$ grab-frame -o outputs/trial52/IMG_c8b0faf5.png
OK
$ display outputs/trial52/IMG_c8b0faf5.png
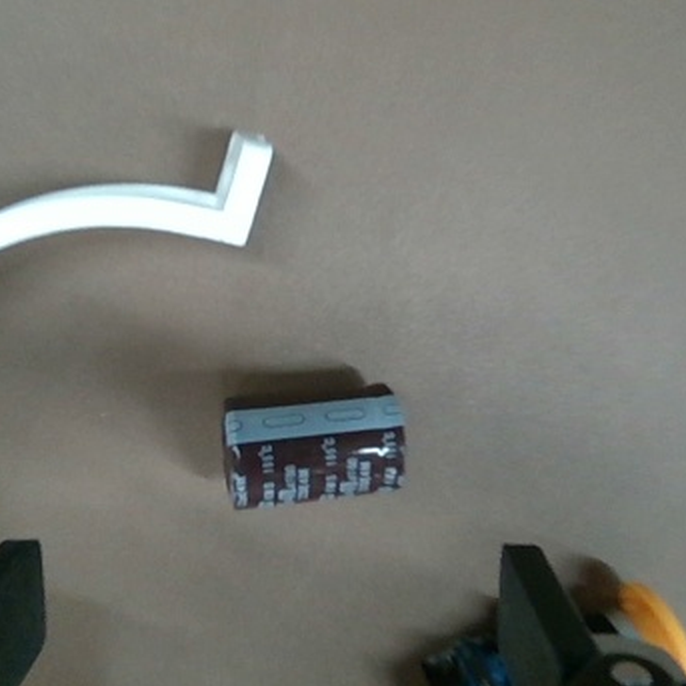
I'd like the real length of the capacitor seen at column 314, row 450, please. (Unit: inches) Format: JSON {"estimate_in": 1.9}
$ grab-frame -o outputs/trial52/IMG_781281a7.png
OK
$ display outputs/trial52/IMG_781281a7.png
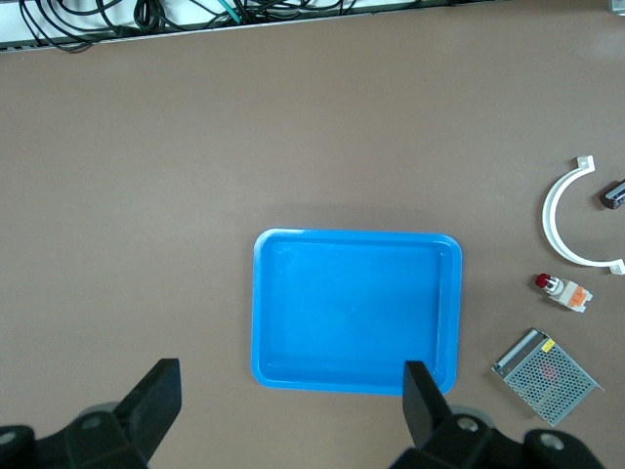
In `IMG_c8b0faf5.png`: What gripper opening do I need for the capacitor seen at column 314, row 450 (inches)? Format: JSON {"estimate_in": 1.0}
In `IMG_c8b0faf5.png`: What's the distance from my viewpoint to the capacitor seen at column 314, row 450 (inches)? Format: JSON {"estimate_in": 7.9}
